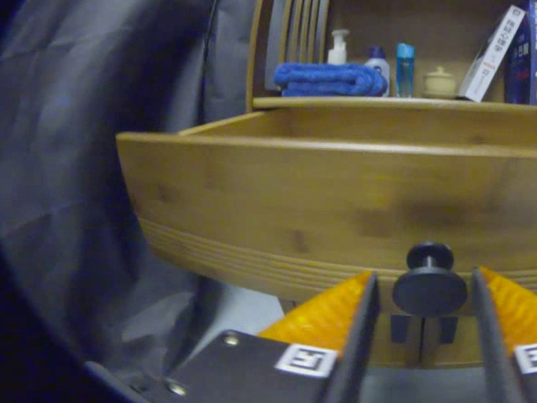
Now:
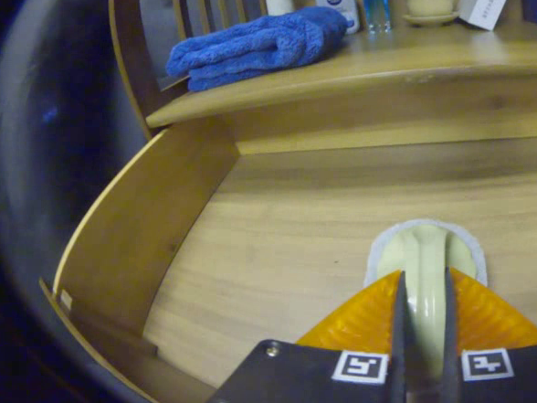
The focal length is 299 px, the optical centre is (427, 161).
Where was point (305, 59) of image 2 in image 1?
[369, 93]
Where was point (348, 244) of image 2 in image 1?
hidden
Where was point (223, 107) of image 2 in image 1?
[320, 102]
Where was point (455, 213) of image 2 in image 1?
hidden
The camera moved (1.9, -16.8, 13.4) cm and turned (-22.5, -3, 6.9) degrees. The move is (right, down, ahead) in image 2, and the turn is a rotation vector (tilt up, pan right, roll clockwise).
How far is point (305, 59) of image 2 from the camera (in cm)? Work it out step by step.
Same point in image 1: (369, 93)
Lens distortion: too large to triangulate
Depth by eye ≈ 24.2 cm
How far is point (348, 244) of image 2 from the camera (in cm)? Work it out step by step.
Same point in image 1: hidden, so can't triangulate
Depth by eye ≈ 22.0 cm
